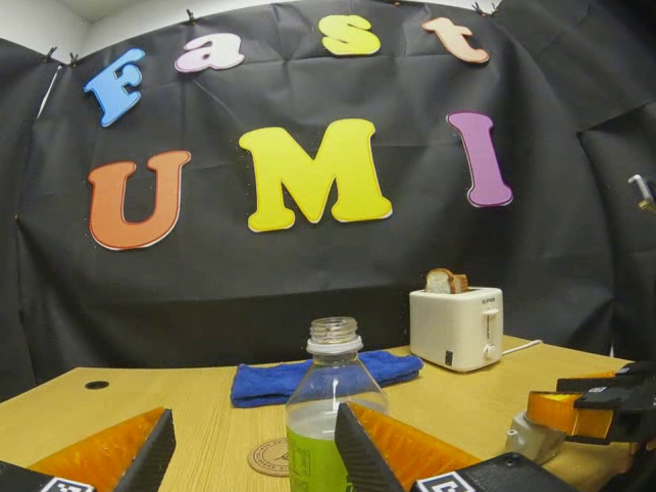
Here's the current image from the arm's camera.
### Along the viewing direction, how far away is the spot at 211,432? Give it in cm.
33.0 centimetres

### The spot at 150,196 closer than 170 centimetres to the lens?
Yes

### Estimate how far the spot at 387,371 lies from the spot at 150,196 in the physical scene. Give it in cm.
67.8 centimetres

